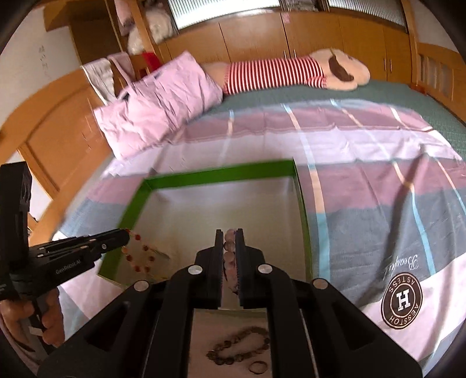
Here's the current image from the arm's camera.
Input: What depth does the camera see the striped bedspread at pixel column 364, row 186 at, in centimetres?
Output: It's roughly 25.5 centimetres from the lens.
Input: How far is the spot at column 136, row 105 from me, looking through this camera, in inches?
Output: That's 22.0 inches.
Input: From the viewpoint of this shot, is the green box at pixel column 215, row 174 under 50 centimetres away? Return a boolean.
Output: true
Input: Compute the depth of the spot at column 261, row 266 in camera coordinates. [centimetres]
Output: 7.9 centimetres, roughly.
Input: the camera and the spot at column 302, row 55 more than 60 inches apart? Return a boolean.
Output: false
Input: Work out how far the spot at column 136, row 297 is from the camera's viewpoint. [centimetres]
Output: Depth: 5.6 centimetres.
